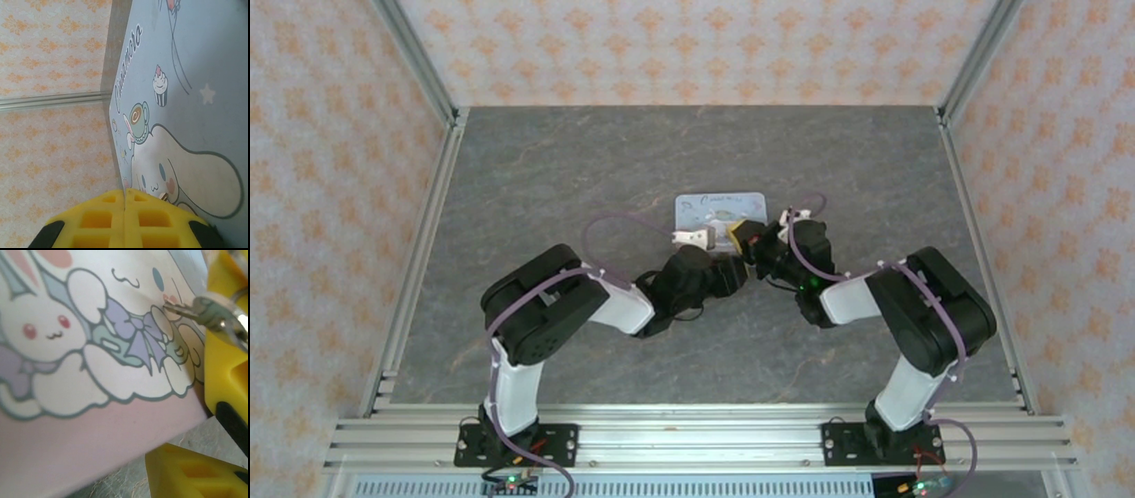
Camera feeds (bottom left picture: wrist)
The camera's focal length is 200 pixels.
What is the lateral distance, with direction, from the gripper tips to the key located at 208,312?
Measured left/right from the fingertips, the key located at 208,312 sits 0.022 m right.
